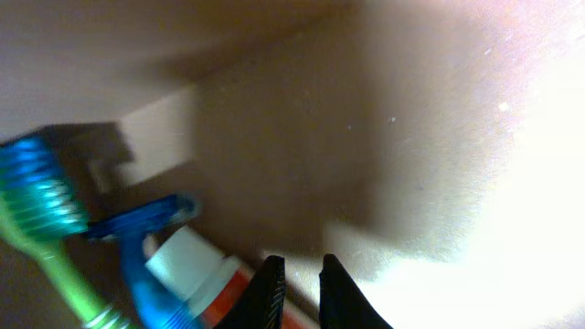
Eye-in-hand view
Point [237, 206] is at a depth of 10.5 cm.
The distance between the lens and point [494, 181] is 9.4 cm.
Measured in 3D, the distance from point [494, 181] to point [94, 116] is 13.1 cm.
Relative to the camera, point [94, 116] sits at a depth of 9.6 cm.
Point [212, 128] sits 10.2 cm from the camera.
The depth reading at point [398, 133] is 9.5 cm.
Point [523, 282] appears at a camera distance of 9.8 cm.
